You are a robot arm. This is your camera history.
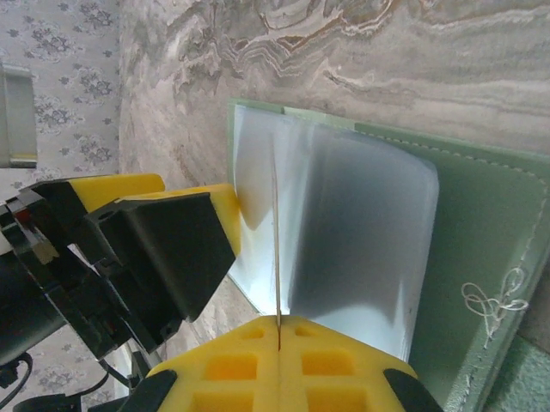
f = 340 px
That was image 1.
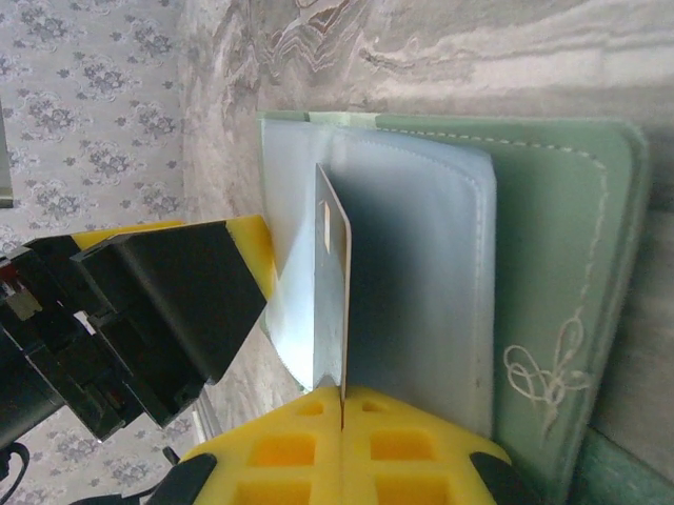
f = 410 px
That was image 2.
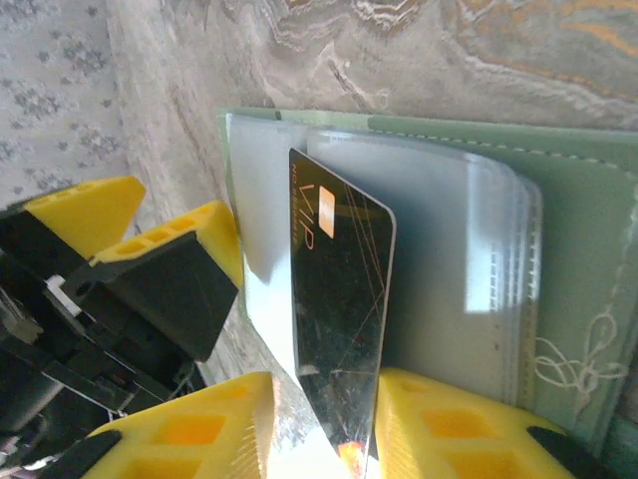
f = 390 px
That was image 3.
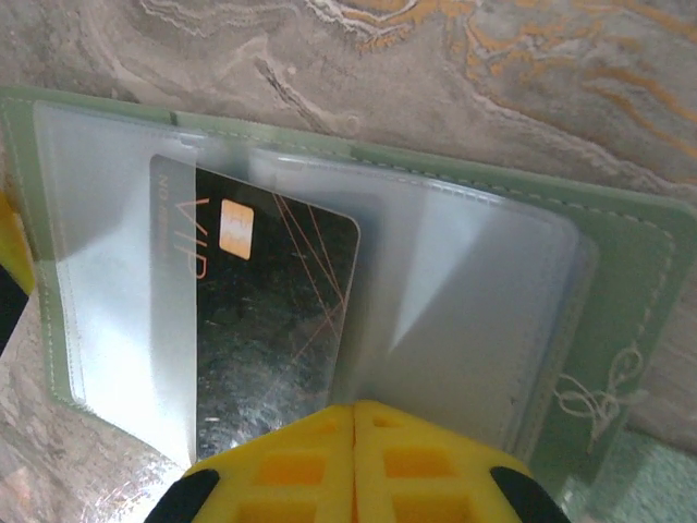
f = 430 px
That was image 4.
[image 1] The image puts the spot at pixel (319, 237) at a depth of 13.1 cm.
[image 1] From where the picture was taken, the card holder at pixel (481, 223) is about 8.5 cm away.
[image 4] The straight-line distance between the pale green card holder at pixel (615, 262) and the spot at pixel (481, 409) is 3.8 cm.
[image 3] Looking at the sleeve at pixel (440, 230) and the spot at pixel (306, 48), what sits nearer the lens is the sleeve at pixel (440, 230).
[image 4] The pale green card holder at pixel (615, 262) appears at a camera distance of 7.1 cm.
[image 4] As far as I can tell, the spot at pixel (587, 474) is 8.3 cm from the camera.
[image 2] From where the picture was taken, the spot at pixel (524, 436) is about 6.7 cm away.
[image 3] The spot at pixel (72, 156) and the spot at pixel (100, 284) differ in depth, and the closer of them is the spot at pixel (100, 284).
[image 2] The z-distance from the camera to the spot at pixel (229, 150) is 27.7 cm.
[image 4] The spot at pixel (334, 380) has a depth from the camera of 9.9 cm.
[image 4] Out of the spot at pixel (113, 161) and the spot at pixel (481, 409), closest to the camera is the spot at pixel (481, 409).
